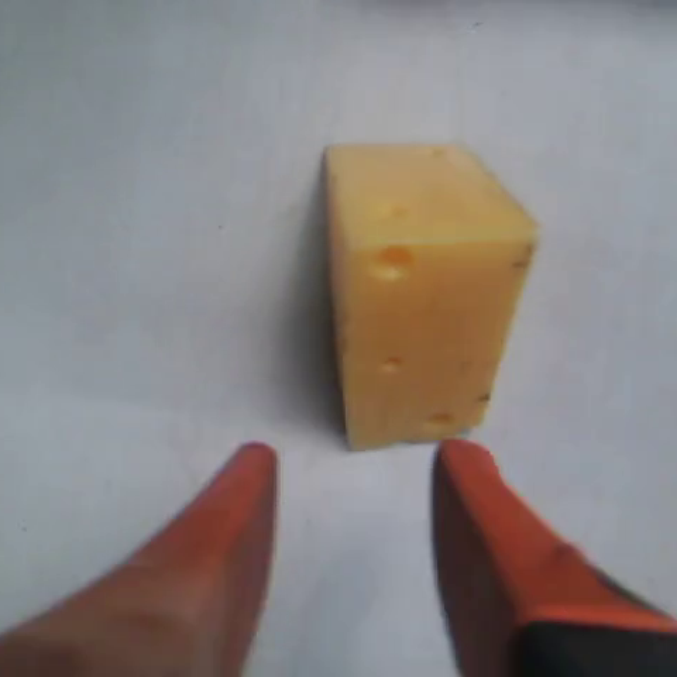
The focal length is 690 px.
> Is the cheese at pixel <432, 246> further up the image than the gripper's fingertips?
Yes.
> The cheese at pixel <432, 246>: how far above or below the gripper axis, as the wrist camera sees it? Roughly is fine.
Approximately 0.04 m up.
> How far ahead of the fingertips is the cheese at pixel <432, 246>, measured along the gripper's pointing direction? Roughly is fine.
Around 0.01 m to go.
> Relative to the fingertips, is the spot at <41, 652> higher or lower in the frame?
In the frame, the spot at <41, 652> appears lower than the fingertips.
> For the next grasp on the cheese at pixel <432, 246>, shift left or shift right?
right
